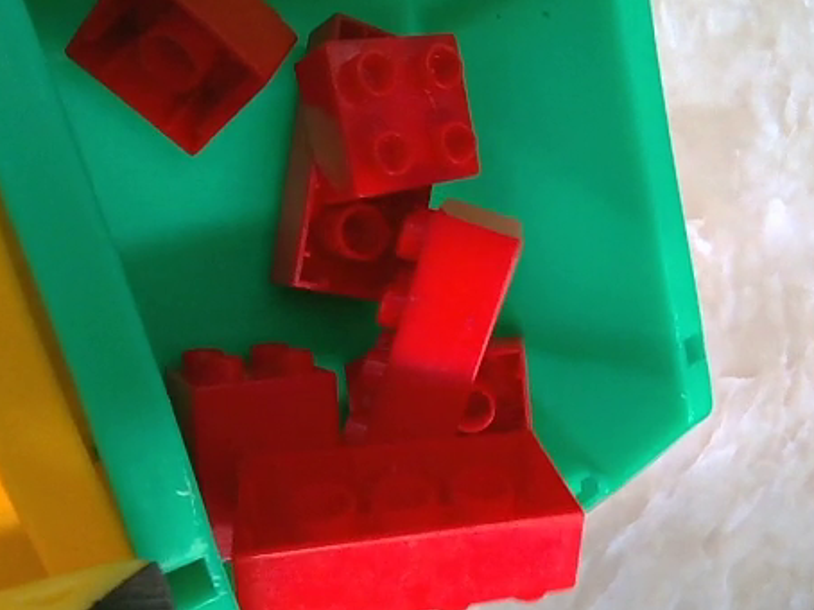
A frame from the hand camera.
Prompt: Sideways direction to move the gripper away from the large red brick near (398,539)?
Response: right

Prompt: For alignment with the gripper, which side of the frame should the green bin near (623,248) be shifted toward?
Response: left

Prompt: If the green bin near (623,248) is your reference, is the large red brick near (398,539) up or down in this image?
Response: down

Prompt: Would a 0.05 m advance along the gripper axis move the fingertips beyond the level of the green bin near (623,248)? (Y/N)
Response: N

